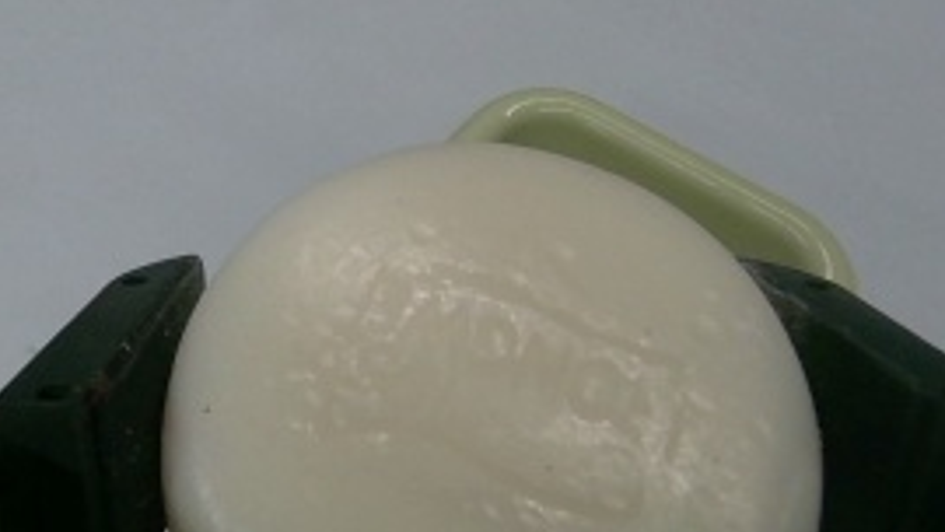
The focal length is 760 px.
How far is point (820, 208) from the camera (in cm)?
18.9
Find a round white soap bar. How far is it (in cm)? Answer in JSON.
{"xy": [491, 446], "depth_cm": 6.6}
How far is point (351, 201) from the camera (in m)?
0.078
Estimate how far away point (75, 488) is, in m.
0.068
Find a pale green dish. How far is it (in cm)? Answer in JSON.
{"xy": [554, 120], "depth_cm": 16.7}
